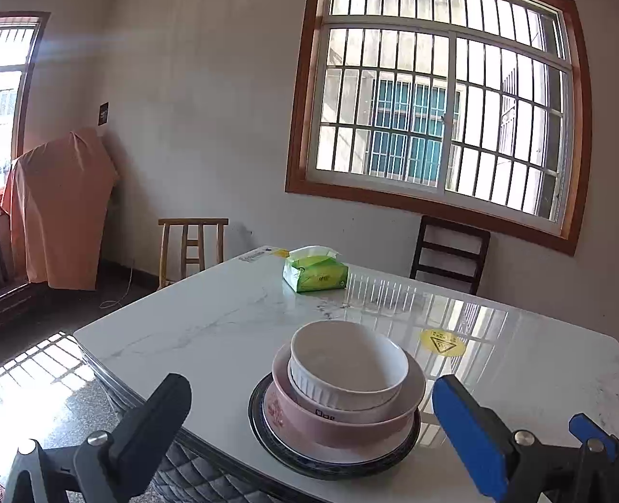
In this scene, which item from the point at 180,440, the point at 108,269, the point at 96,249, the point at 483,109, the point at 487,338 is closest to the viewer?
the point at 180,440

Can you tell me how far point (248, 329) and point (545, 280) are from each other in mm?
1394

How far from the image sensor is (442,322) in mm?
588

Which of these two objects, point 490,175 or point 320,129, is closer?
point 490,175

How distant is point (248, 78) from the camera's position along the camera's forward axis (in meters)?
1.428

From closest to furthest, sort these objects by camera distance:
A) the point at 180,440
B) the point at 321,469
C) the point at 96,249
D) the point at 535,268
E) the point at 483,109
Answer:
1. the point at 321,469
2. the point at 180,440
3. the point at 535,268
4. the point at 483,109
5. the point at 96,249

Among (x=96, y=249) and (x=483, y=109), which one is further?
(x=96, y=249)

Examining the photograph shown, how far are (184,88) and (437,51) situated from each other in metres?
1.514

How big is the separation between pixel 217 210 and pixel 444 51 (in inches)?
62.76

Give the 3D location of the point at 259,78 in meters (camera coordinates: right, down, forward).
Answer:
(-0.268, -0.961, 1.408)

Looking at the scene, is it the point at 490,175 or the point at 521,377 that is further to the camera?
the point at 490,175

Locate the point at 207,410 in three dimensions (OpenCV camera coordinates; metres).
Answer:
(-0.127, 0.192, 0.307)

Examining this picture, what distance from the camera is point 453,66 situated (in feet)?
3.775

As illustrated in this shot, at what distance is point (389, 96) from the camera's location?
1393mm

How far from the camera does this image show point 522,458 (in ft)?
0.155

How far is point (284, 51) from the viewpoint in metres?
1.325

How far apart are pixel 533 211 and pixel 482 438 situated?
1.666 m

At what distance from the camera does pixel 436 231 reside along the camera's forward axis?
1265mm

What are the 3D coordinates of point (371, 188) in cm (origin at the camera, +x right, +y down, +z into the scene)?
(29.7, -31.1, 138.0)

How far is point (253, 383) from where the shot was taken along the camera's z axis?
36.7cm

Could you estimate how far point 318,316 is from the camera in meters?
0.566

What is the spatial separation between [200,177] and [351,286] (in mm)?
1332

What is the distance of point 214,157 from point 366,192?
2.953ft
